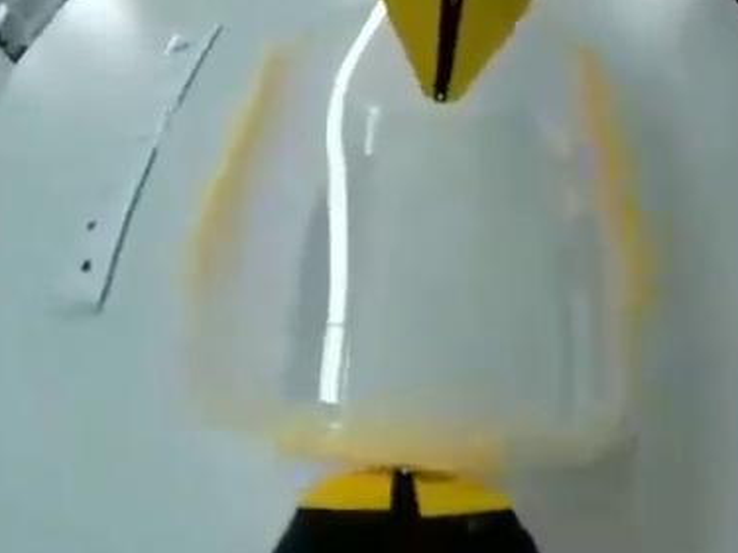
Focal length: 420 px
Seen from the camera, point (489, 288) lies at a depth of 7 in.
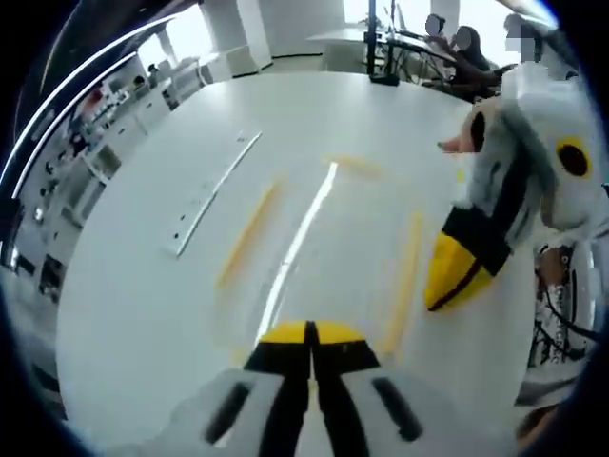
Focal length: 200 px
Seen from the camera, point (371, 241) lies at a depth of 9 in.
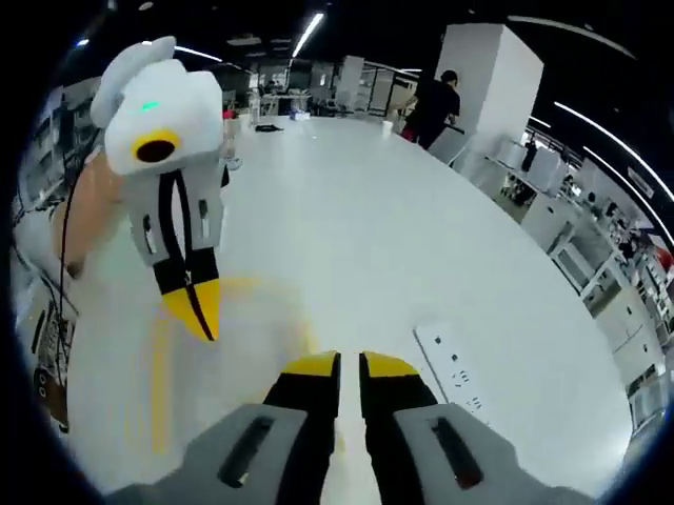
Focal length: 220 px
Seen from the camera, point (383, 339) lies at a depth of 10 in.
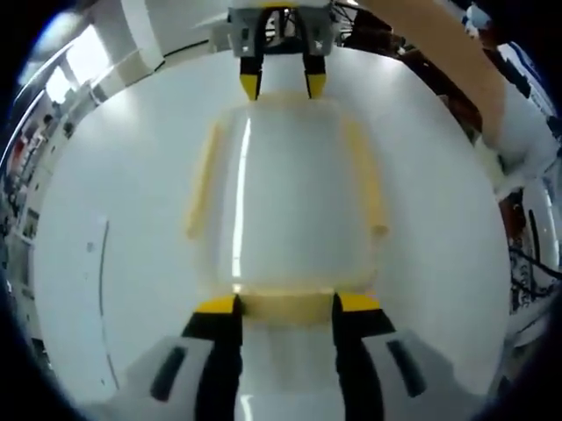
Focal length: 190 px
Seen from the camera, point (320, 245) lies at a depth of 5 in.
